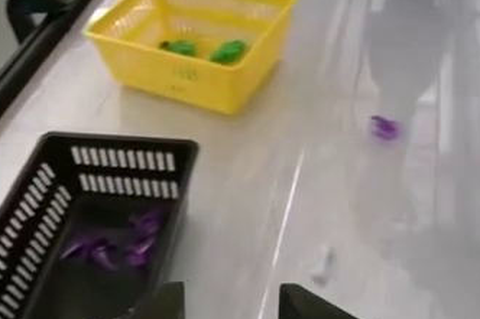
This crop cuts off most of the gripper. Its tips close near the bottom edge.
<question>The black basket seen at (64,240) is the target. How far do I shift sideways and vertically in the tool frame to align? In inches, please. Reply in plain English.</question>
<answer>To center the black basket seen at (64,240) on the tool axis, the gripper moves 3.9in left and 2.7in down.</answer>
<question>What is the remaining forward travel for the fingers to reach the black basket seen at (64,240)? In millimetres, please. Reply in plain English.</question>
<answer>Ignoring sideways offset, the black basket seen at (64,240) is ahead of the fingertips along the approach axis by 207mm.</answer>
